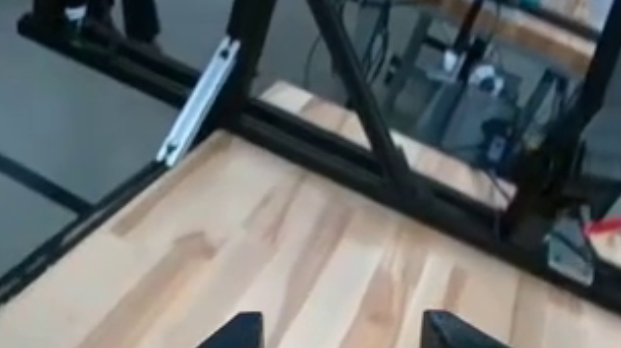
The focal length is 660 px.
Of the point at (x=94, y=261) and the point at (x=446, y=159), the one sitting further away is the point at (x=446, y=159).
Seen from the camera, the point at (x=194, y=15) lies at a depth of 3024mm.
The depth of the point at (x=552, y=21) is 1601mm.
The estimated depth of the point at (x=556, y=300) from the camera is 694mm.
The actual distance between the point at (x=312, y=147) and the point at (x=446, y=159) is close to 205mm.
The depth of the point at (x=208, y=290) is 548mm.
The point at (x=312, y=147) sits 772mm from the camera.
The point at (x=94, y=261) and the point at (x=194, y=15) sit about 2628mm from each other.
